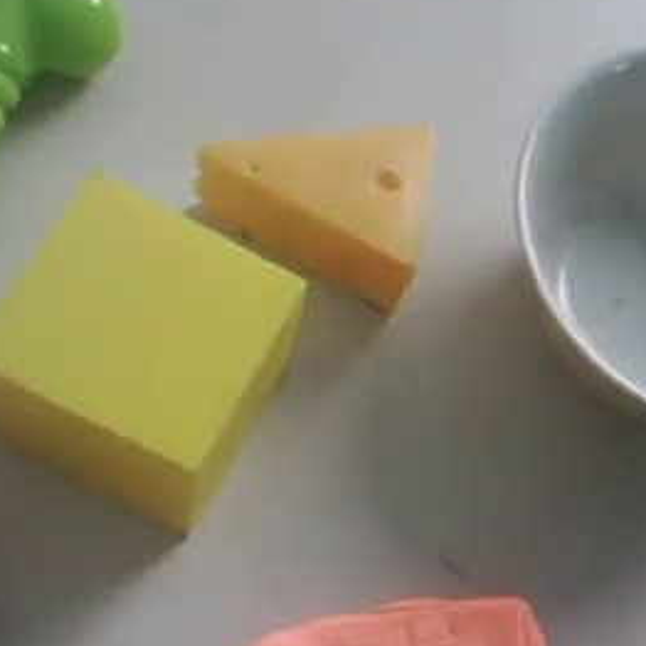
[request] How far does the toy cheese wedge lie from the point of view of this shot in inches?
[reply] around 13.8 inches
